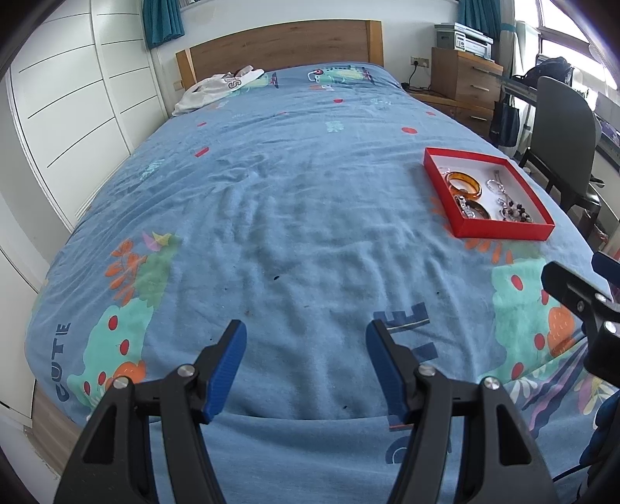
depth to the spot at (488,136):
1329 mm
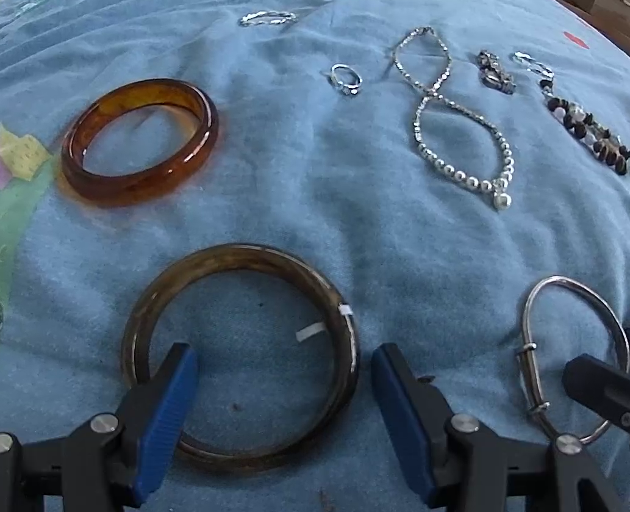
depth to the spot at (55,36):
209 mm
